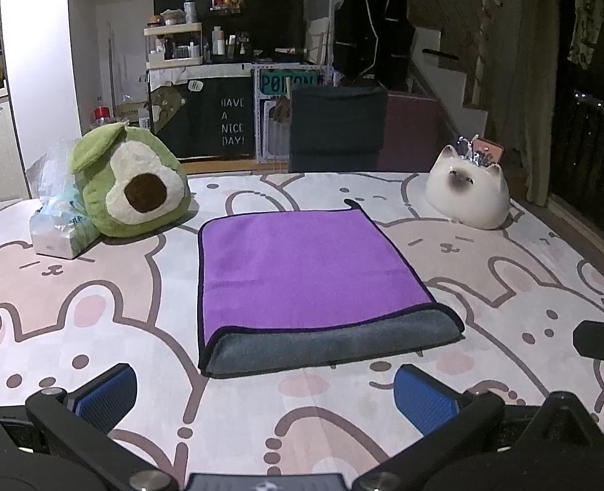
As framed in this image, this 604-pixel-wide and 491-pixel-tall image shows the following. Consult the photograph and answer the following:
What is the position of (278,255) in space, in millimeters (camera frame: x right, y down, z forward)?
(-32, 14, 546)

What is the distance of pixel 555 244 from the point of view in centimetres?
65.3

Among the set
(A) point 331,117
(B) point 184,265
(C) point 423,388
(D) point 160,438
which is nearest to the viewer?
(C) point 423,388

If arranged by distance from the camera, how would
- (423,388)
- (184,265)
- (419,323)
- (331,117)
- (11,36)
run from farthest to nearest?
1. (11,36)
2. (331,117)
3. (184,265)
4. (419,323)
5. (423,388)

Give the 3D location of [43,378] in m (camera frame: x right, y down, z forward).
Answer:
(-0.272, 0.137, 0.329)

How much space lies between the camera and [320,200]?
722 mm

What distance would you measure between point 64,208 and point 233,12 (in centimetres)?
187.3

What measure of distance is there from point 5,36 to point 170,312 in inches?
86.87

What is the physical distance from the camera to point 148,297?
45.9 cm

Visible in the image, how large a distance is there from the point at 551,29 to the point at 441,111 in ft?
4.321

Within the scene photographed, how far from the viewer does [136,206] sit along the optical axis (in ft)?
1.802

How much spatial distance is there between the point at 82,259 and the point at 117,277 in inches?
3.29

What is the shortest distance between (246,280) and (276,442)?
23.0 centimetres

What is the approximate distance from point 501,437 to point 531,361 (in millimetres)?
392

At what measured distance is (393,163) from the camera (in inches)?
86.68

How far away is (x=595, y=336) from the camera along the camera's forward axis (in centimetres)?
15.4

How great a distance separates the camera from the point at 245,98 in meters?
2.136

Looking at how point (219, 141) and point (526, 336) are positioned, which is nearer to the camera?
point (526, 336)

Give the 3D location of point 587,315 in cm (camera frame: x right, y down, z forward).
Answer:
(44.1, 9.4, 47.4)

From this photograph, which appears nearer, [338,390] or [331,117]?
[338,390]

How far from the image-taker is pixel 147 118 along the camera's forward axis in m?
2.191

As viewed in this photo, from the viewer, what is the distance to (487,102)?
8.174ft

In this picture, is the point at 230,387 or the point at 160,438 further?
the point at 230,387
